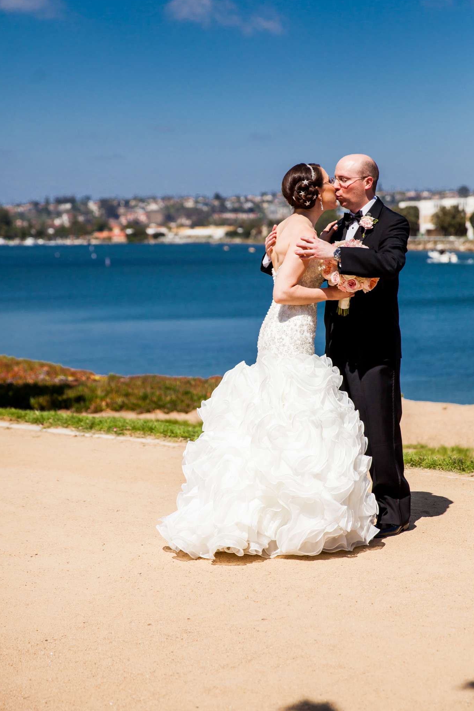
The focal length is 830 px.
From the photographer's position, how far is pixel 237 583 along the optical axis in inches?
208

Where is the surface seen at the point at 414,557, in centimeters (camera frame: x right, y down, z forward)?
(120, 137, 563)

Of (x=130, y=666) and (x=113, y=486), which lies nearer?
(x=130, y=666)

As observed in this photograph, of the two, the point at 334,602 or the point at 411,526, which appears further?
the point at 411,526

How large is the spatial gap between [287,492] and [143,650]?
146 centimetres

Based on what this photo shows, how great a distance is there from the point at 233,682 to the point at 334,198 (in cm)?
347

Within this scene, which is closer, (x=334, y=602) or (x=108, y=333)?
(x=334, y=602)

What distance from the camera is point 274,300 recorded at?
5809 millimetres

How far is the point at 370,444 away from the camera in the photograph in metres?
6.13

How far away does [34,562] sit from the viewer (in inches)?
230

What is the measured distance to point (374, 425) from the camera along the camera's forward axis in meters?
6.10

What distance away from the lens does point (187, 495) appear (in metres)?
5.80

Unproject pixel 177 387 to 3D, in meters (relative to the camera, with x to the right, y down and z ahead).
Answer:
(-1.17, 0.63, 16.19)

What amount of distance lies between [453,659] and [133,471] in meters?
4.81

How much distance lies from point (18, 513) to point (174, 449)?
2.84m

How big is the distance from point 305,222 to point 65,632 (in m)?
3.11

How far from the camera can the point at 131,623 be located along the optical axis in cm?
479

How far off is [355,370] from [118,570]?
2226 mm

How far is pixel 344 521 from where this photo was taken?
5518 mm

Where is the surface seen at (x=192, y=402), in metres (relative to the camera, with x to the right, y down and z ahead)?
(-0.78, 0.83, 14.75)

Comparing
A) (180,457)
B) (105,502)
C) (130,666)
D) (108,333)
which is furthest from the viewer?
(108,333)

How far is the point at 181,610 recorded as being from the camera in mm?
4925

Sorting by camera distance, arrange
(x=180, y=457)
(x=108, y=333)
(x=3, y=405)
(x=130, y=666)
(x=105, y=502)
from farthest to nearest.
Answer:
(x=108, y=333) > (x=3, y=405) > (x=180, y=457) > (x=105, y=502) > (x=130, y=666)
